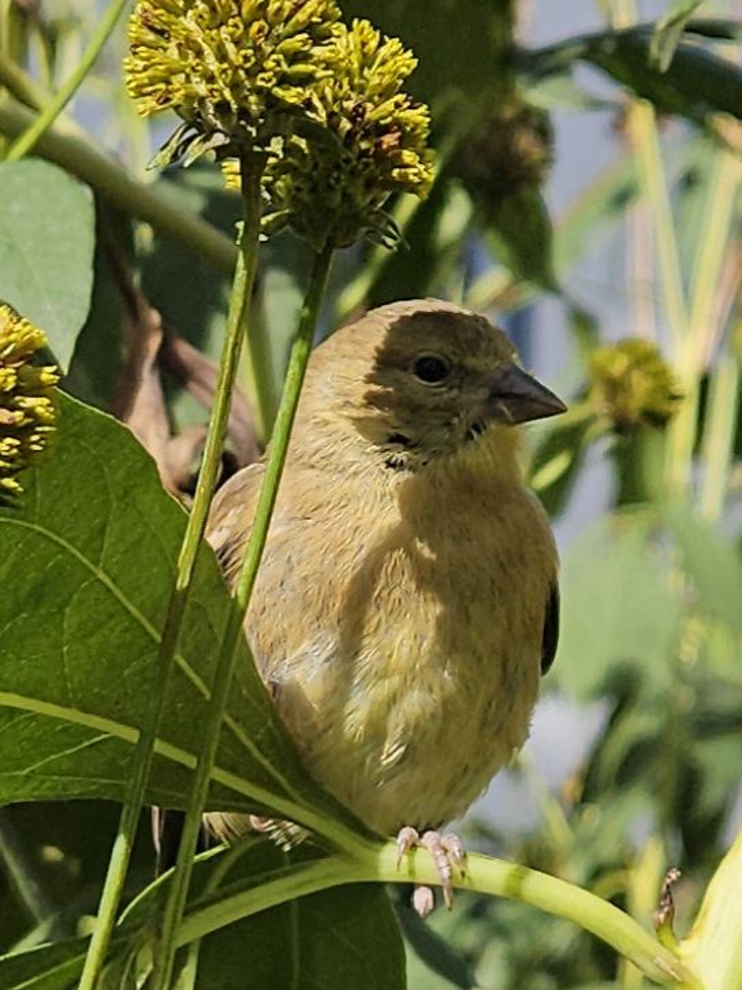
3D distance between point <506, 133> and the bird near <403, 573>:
82 mm
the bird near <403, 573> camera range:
346 mm
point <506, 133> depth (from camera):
400 mm
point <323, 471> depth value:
367 mm
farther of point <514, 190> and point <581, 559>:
point <581, 559>
